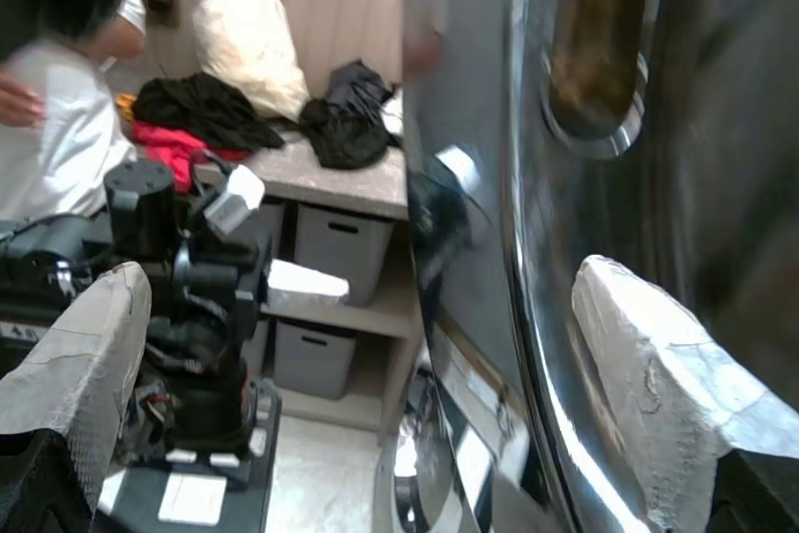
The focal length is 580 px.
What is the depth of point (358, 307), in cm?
159.3
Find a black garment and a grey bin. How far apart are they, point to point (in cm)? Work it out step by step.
Black garment: pixel (194, 103), depth ≈ 127.7 cm
Grey bin: pixel (343, 237), depth ≈ 145.2 cm
Difference in the image plane ≈ 43.5 cm
Depth difference = 145.2 - 127.7 = 17.5 cm
Total distance = √(difference in the image plane² + depth difference²) = √(43.5² + 17.5²) = 46.9 cm
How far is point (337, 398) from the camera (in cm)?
187.5
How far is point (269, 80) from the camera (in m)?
1.428
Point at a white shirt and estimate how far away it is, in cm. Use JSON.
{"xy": [26, 174], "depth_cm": 100.8}
